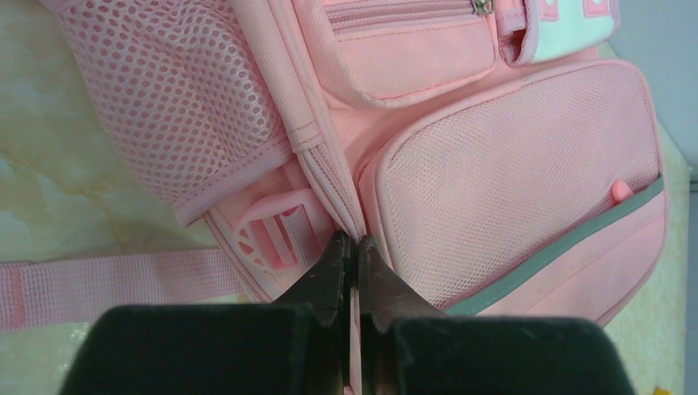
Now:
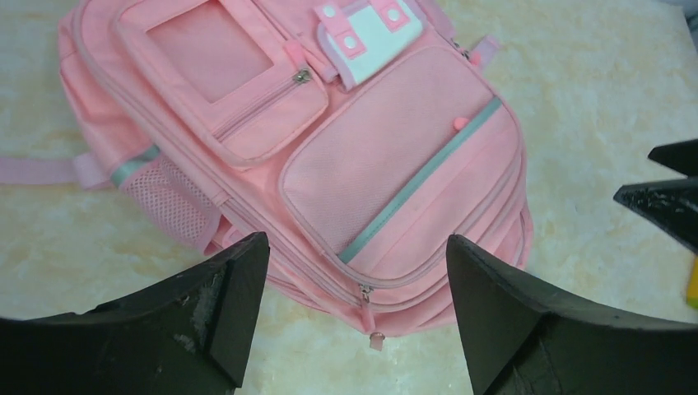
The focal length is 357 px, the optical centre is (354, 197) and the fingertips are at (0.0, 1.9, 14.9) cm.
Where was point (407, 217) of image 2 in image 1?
[525, 298]
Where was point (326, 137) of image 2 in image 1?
[472, 119]
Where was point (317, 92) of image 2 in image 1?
[488, 41]
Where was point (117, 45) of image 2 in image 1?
out of view
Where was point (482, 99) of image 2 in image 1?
[647, 170]
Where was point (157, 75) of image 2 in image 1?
out of view
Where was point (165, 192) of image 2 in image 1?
[163, 65]
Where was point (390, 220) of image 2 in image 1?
[509, 295]
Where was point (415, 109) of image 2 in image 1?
[584, 140]
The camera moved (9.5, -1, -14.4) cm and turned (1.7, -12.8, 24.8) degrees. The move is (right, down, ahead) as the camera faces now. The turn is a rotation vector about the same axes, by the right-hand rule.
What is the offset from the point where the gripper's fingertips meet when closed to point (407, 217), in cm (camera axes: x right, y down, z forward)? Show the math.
Same point in image 1: (525, 298)
Lens distortion: small
With the camera's turn undone = (525, 298) rotated by (-1.7, 12.8, -24.8) degrees = (672, 213)
Parallax in x = 672 − 407 = 265 px
Pixels from centre = 672 − 354 = 318 px
Depth = (focal length × move right − pixels from centre × move ahead) ÷ parallax = (357 × 9.5 − 318 × (-14.4)) ÷ 265 = (3391.5 − (-4579.2)) ÷ 265 = 7970.7 ÷ 265 = 30.1 cm
Right of the camera = (x − centre x) × depth ÷ focal length = (407 − 354) × 30.1 ÷ 357 = 4.5 cm
Down from the camera = (y − centre y) × depth ÷ focal length = (217 − 197) × 30.1 ÷ 357 = 1.7 cm
Offset = (right, down, depth) − fingertips = (4.5, 1.7, 30.1) − (0.0, 1.9, 14.9) = (4.5, -0.2, 15.2) cm
If I closed now, would that point be between the fingertips? no
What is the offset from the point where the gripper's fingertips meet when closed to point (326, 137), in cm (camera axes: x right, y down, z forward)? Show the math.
Same point in image 1: (472, 119)
Lens distortion: small
With the camera's turn undone = (472, 119) rotated by (-1.7, 12.8, -24.8) degrees = (518, 59)
Parallax in x = 518 − 326 = 192 px
Pixels from centre = 518 − 354 = 164 px
Depth = (focal length × move right − pixels from centre × move ahead) ÷ parallax = (357 × 9.5 − 164 × (-14.4)) ÷ 192 = (3391.5 − (-2361.6)) ÷ 192 = 5753.1 ÷ 192 = 30.0 cm
Right of the camera = (x − centre x) × depth ÷ focal length = (326 − 354) × 30.0 ÷ 357 = -2.4 cm
Down from the camera = (y − centre y) × depth ÷ focal length = (137 − 197) × 30.0 ÷ 357 = -5.0 cm
Offset = (right, down, depth) − fingertips = (-2.4, -5.0, 30.0) − (0.0, 1.9, 14.9) = (-2.4, -6.9, 15.1) cm
If I closed now, would that point be between the fingertips? no
